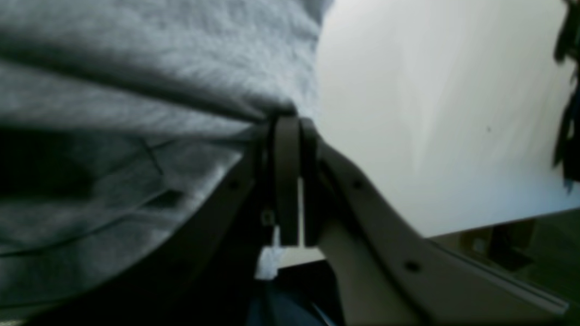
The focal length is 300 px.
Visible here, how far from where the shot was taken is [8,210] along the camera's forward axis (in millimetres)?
126

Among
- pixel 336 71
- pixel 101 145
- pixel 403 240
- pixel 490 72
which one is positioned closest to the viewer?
pixel 403 240

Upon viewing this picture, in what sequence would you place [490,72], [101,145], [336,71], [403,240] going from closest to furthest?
[403,240] < [101,145] < [336,71] < [490,72]

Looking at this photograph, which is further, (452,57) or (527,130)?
(527,130)

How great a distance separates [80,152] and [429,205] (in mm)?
290

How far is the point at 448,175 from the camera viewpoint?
1.006 feet

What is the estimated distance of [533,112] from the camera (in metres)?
0.386

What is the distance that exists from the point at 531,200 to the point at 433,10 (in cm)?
37.1

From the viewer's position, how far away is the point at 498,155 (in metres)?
0.358

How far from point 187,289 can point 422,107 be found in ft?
0.846

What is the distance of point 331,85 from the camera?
0.664 ft

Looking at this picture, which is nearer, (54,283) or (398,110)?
(54,283)

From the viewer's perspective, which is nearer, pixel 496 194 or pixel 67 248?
pixel 67 248

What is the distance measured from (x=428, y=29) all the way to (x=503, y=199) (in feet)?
0.917

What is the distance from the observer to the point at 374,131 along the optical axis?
23.5 cm

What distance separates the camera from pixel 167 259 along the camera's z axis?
0.060 metres

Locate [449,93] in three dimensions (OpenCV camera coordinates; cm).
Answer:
(15.2, -6.6, 27.9)

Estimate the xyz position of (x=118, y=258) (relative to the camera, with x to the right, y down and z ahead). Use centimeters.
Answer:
(-8.1, 4.5, 14.3)

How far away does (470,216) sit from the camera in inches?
13.87

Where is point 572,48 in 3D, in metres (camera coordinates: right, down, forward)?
(0.368, -0.149, 0.374)

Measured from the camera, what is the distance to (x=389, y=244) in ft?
0.206

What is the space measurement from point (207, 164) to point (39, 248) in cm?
8.0

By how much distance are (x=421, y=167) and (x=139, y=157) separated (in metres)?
0.238
